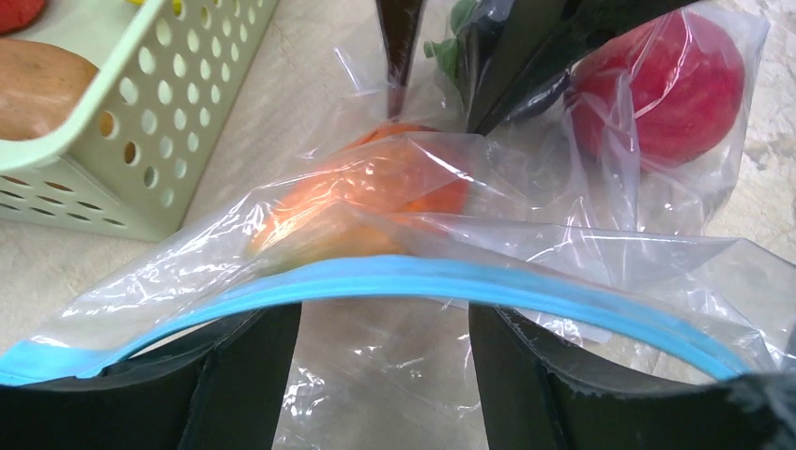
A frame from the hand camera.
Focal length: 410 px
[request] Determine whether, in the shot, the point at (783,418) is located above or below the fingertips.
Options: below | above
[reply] below
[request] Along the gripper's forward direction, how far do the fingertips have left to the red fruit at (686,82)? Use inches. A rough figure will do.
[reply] 3 inches
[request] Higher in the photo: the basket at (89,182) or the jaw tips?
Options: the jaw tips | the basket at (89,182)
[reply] the basket at (89,182)
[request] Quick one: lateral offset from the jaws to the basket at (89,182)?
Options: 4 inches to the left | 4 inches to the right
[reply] 4 inches to the left
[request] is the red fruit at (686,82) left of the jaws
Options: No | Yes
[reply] No
